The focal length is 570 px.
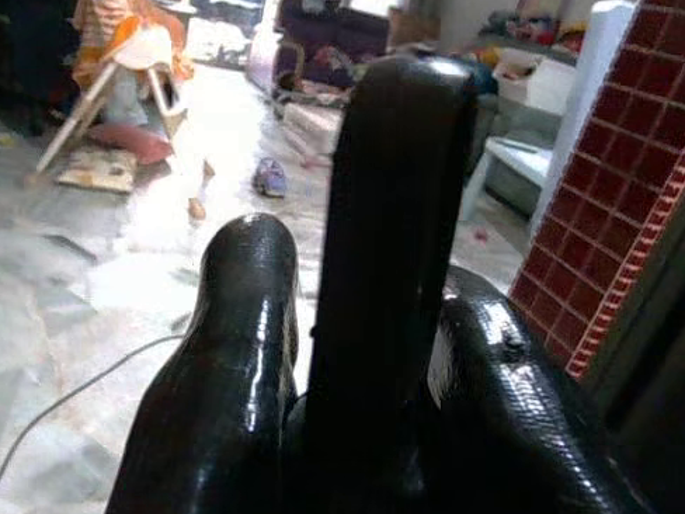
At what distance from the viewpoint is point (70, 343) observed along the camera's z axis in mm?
1331

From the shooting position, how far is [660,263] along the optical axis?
75.8 cm

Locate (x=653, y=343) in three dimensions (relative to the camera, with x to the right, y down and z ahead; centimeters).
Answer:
(43.3, 12.0, 82.6)

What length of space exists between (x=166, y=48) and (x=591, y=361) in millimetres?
1657

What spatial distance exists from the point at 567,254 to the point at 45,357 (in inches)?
43.79

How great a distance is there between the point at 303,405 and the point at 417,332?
0.019m

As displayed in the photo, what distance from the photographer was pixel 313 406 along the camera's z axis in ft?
0.233

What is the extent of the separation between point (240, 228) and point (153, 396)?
37mm

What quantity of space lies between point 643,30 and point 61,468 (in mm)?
1183

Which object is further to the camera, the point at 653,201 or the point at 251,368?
the point at 653,201

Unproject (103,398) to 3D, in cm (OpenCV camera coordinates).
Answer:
(-52.0, 30.6, 121.5)

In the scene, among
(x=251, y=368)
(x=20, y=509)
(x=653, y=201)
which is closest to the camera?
(x=251, y=368)

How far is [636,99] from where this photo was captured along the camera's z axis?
0.755m

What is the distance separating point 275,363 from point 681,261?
2.717 feet

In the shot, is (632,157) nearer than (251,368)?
No

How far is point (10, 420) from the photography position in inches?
43.30

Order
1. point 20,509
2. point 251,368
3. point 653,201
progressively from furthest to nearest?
1. point 20,509
2. point 653,201
3. point 251,368

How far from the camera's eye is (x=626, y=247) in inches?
29.83

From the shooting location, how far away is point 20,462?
3.381 ft

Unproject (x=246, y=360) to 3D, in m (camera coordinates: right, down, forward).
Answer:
(-0.011, 0.011, 0.064)

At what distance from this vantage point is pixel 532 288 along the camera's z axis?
895mm

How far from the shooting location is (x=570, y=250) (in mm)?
834
